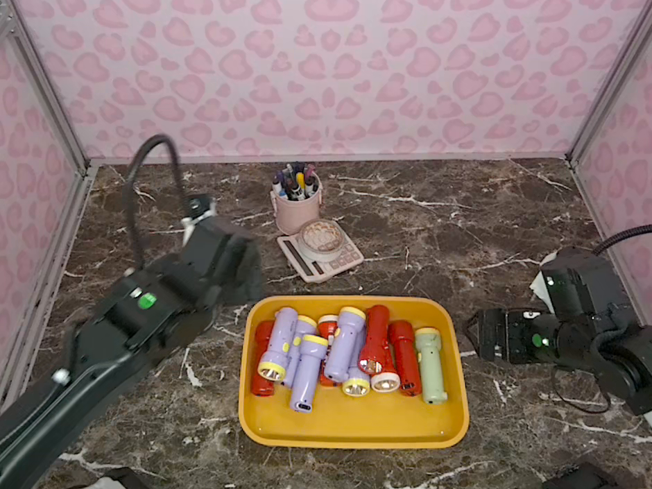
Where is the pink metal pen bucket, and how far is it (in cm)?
(294, 218), 106.6 cm
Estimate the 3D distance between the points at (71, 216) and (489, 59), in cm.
97.1
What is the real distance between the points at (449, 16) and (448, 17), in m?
0.003
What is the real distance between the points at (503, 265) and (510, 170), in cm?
27.9
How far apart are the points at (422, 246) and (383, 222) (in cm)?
9.6
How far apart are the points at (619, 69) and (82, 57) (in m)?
1.094
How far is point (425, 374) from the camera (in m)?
0.870
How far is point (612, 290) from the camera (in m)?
0.533
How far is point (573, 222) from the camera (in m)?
1.111
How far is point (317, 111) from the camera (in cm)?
117.0
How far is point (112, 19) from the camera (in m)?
0.995
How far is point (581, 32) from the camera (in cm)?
102.5
